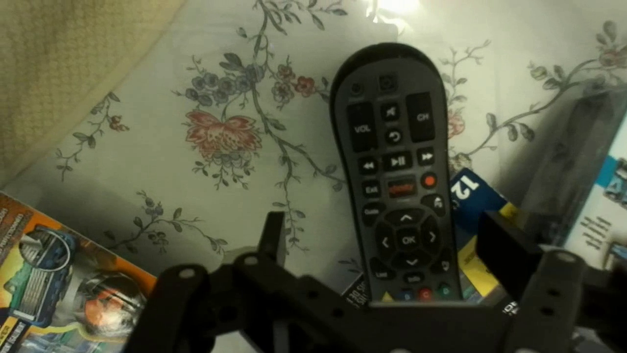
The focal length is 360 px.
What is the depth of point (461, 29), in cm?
17.3
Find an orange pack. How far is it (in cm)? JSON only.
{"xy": [44, 235], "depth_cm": 17.8}
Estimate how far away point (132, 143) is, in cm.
19.0
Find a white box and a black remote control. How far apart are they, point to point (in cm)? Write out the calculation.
White box: at (595, 221), depth ≈ 16.1 cm
Black remote control: at (406, 147), depth ≈ 15.5 cm
Offset across the image ≈ 9.2 cm
Depth offset = 16.1 - 15.5 = 0.6 cm
Straight-line distance = √(offset across the image² + depth offset²) = √(9.2² + 0.6²) = 9.2 cm
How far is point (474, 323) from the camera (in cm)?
8.9
